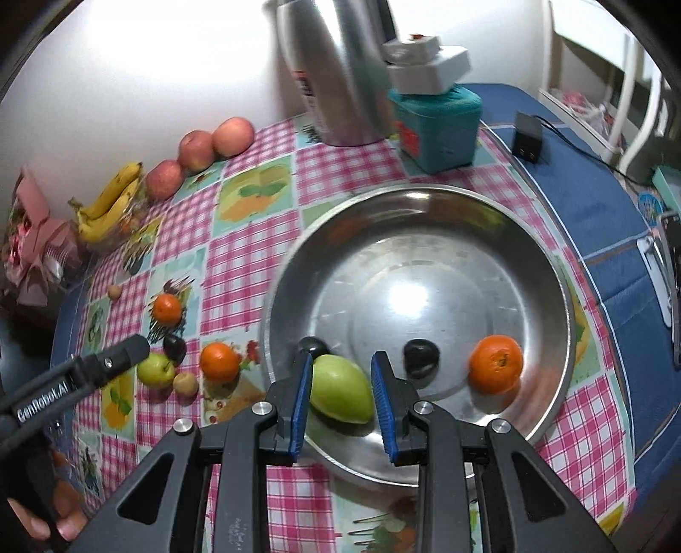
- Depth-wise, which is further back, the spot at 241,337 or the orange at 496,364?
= spot at 241,337
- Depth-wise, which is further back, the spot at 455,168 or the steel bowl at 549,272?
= spot at 455,168
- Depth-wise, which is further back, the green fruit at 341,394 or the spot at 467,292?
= spot at 467,292
